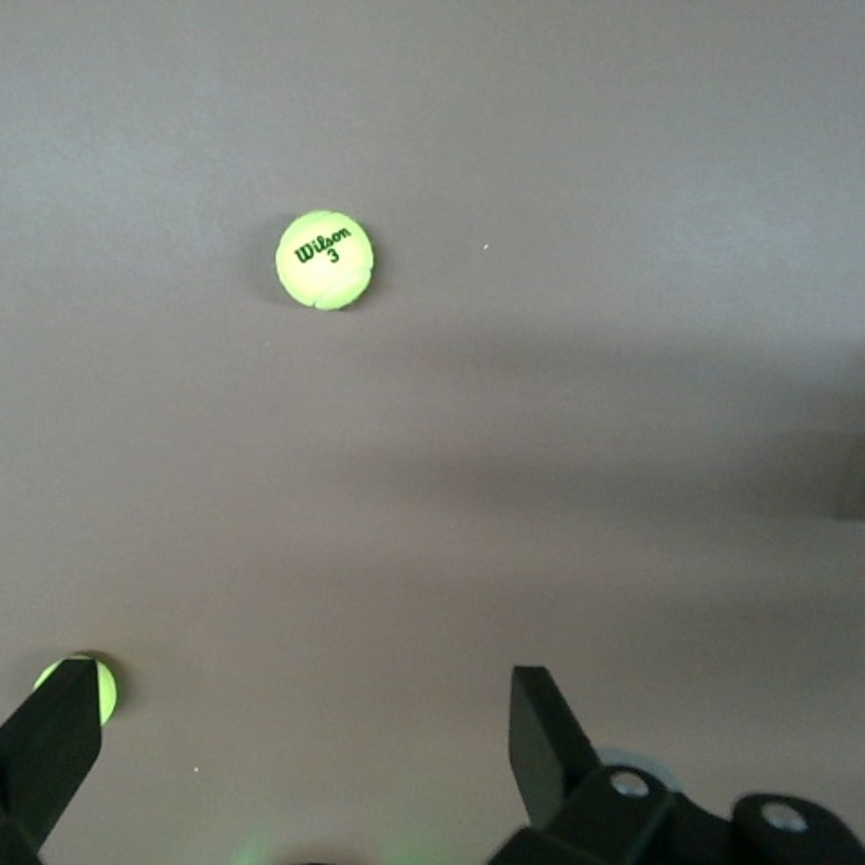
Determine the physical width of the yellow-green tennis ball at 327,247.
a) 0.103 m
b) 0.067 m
b
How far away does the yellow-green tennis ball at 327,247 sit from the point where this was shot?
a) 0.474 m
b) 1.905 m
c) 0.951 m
a
